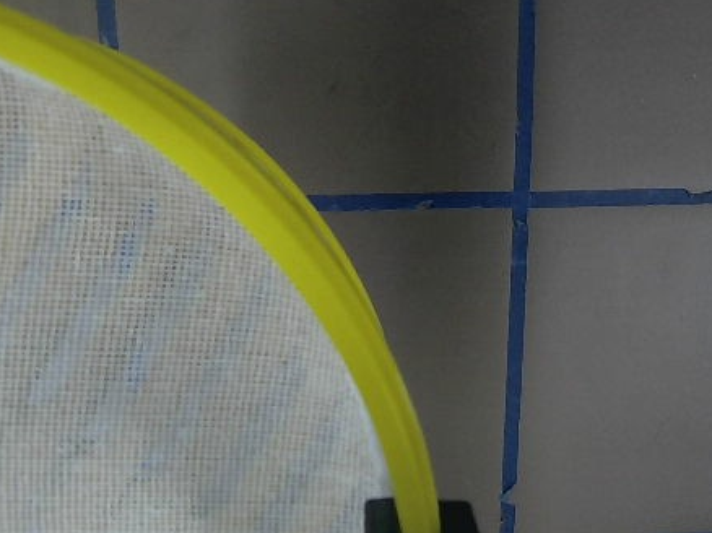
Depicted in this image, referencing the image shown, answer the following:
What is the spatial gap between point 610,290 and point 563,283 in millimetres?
31

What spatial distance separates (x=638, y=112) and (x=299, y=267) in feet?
1.268

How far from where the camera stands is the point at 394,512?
0.481 feet

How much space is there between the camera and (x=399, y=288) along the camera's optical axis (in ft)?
1.522

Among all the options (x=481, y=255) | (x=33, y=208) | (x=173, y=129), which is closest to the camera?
(x=173, y=129)

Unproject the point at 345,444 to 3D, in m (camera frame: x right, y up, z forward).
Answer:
(-0.002, -0.036, 0.153)

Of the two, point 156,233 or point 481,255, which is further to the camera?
point 481,255

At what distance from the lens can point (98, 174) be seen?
139 millimetres

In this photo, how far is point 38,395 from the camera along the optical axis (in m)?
0.154

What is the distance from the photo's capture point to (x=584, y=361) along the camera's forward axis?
0.482 metres

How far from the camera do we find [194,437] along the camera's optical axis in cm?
15.6

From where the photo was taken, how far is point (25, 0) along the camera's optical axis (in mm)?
416

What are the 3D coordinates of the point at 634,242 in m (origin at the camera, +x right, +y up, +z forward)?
(0.173, 0.015, 0.467)

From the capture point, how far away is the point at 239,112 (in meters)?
0.435

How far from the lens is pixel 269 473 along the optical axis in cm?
15.7

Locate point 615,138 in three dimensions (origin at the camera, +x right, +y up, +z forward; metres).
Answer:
(0.155, 0.076, 0.452)

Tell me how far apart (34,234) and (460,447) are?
1.276ft

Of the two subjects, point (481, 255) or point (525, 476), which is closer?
point (481, 255)

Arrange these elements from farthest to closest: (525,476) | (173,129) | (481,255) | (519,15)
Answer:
(525,476) > (481,255) > (519,15) > (173,129)

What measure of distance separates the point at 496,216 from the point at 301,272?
35.3cm

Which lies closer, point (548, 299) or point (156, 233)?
point (156, 233)

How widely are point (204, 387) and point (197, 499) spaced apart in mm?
25

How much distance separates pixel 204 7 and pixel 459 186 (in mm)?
177
